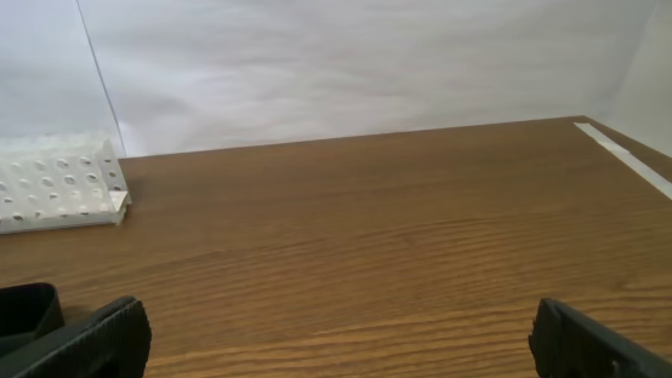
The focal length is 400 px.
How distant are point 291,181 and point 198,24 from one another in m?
0.244

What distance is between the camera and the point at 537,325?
9.5cm

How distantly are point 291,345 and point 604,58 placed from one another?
687 mm

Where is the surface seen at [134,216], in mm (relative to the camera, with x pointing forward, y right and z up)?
(466, -237, -32)

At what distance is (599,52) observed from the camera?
65.0 centimetres

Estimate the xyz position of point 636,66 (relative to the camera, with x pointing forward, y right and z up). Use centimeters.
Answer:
(65.8, 50.0, 20.5)

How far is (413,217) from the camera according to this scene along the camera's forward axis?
447 mm

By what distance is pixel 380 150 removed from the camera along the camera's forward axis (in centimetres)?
60.4

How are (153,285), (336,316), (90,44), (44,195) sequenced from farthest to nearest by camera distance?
(90,44), (44,195), (153,285), (336,316)

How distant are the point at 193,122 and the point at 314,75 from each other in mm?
194

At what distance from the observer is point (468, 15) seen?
587 mm

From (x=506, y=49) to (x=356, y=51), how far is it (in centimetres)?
24.0

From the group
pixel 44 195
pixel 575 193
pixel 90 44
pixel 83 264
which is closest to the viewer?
pixel 83 264

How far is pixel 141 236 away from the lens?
1.413 feet

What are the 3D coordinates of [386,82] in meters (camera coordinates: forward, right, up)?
(0.619, 0.078, 0.164)

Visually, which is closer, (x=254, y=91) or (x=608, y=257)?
(x=608, y=257)

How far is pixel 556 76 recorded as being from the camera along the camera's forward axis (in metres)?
0.660

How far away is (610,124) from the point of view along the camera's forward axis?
708mm

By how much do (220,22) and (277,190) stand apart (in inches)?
9.54

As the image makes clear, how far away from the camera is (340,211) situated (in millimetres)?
461

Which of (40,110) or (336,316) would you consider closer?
(336,316)

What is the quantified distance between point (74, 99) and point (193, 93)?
15.8 centimetres

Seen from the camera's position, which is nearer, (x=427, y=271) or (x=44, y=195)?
(x=427, y=271)
